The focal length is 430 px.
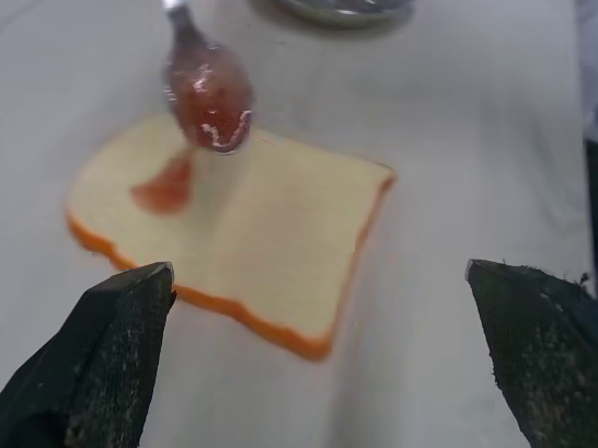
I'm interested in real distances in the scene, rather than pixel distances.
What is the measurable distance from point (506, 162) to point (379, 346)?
0.485 feet

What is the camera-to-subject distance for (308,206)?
0.206 metres

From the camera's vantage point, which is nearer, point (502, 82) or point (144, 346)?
point (144, 346)

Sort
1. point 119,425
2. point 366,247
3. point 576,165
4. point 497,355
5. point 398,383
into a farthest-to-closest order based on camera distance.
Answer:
point 576,165 > point 366,247 > point 398,383 > point 497,355 > point 119,425

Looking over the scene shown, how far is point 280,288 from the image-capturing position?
17.9 centimetres

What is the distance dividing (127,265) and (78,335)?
0.122 meters

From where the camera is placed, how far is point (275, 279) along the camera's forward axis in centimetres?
18.2

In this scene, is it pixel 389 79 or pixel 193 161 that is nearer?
pixel 193 161

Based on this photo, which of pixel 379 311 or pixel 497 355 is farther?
pixel 379 311

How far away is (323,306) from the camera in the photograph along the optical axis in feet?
0.579

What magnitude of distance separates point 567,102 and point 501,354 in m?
0.284

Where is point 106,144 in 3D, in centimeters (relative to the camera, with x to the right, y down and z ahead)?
(-10.3, -4.3, 23.0)

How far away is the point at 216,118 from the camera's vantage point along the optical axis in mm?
177

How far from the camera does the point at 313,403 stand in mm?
161

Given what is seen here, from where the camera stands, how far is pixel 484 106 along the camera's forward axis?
292 millimetres

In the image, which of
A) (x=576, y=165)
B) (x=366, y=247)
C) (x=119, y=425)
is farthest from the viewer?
(x=576, y=165)

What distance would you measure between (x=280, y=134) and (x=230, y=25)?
122 millimetres

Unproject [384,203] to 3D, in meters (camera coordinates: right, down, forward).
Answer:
(0.044, -0.011, 0.228)

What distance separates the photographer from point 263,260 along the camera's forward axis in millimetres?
187

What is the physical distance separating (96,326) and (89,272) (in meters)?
0.132

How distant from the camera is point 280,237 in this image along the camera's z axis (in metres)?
0.195

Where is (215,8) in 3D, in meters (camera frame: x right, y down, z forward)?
(-0.064, -0.164, 0.331)

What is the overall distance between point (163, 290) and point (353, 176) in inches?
5.66
